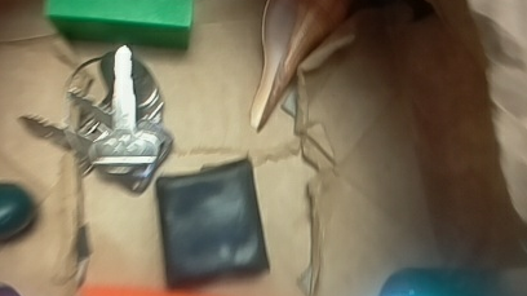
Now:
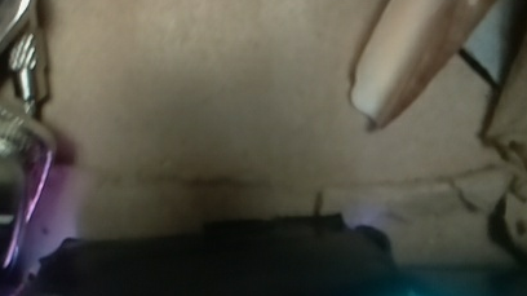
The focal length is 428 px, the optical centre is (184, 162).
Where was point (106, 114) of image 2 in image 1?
[179, 133]
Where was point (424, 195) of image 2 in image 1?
[278, 151]
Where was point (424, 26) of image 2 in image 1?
[265, 101]
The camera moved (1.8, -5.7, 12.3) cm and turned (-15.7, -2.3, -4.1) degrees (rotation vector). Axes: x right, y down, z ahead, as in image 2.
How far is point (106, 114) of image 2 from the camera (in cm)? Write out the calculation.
Same point in image 1: (179, 133)
Lens distortion: small
Corrected for the turn = (179, 133) rotated by (15.7, 2.3, 4.1) degrees = (203, 10)
Parallax in y = 10 - 114 = -104 px
Pixels from centre = 10 - 162 = -152 px
Depth = (focal length × move down - pixels from centre × move ahead) / parallax = (428 × (-5.7) - (-152) × 12.3) / (-104) = (-2439.6 - (-1869.6)) / (-104) = -570 / (-104) = 5.5 cm
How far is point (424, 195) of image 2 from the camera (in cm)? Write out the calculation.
Same point in image 1: (278, 151)
Lens distortion: too large to triangulate
Depth by eye ≈ 5.8 cm
